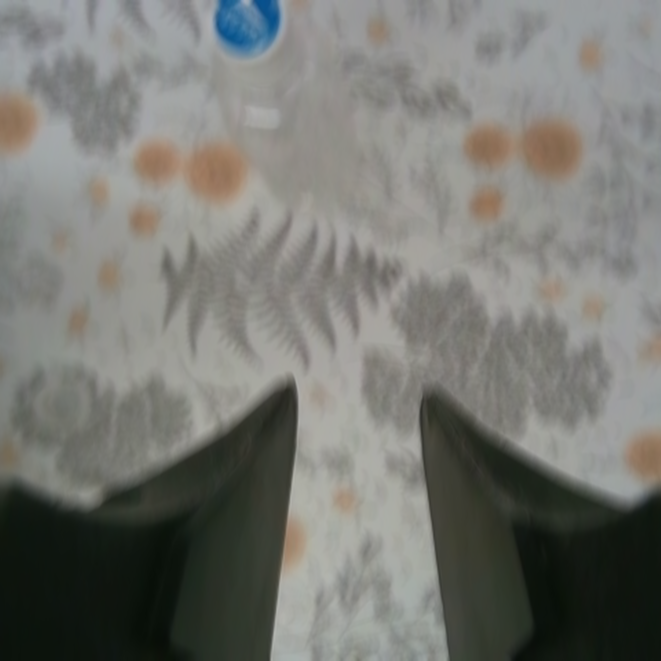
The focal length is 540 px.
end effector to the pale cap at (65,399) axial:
0.105 meters
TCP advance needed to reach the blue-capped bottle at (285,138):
0.137 meters
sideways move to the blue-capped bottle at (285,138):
Left by 0.034 meters
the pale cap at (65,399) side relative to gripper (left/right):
Left
